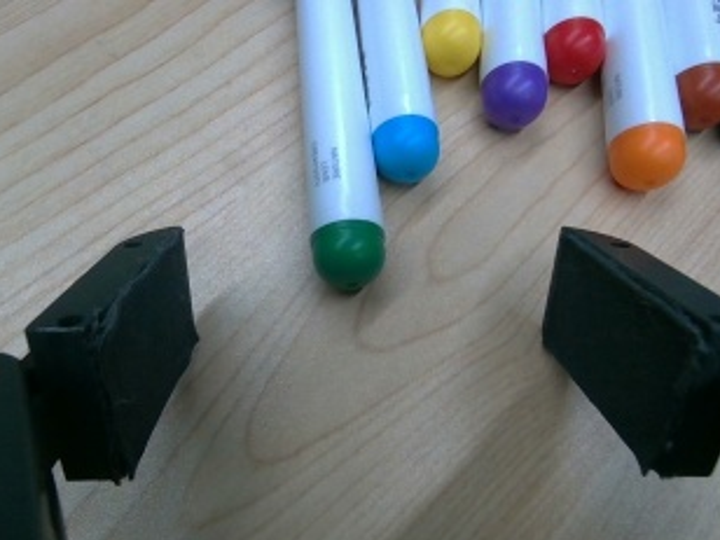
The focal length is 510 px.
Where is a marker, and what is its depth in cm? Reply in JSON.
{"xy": [344, 192], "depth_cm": 10.0}
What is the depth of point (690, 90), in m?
0.116
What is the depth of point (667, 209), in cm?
11.6
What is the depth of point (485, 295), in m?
0.107
